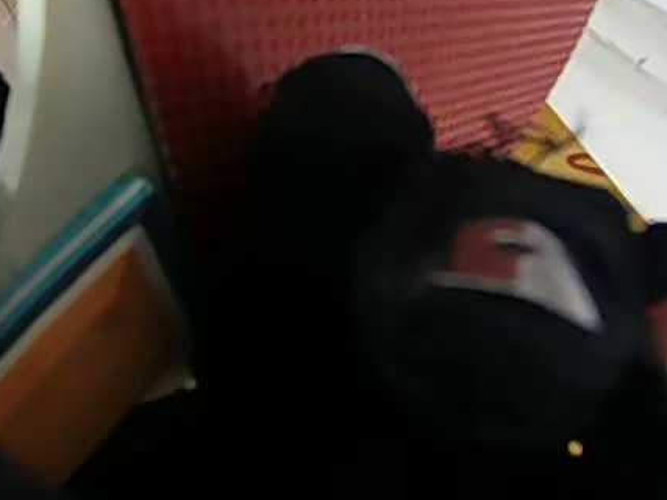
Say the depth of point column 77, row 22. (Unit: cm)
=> 7.8 centimetres
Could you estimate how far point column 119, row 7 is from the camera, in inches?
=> 3.2 inches
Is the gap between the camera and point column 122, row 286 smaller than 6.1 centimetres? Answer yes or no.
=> no
